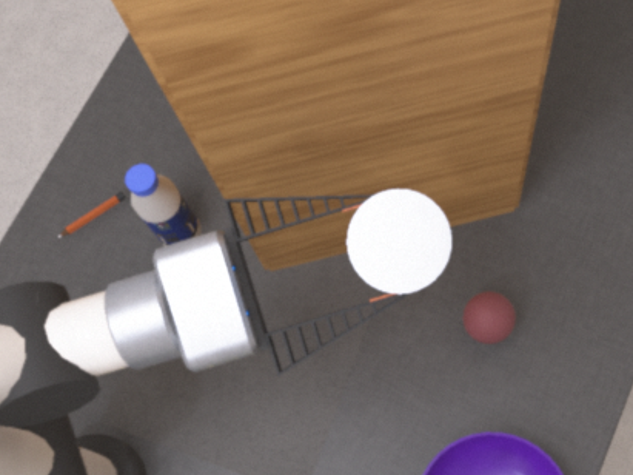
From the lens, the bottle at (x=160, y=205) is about 0.926 meters away.
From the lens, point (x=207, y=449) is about 0.938 meters away.
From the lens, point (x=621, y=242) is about 0.960 meters away.
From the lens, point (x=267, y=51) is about 0.625 meters away.
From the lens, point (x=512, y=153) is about 0.852 meters away.
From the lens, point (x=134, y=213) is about 1.052 meters away.
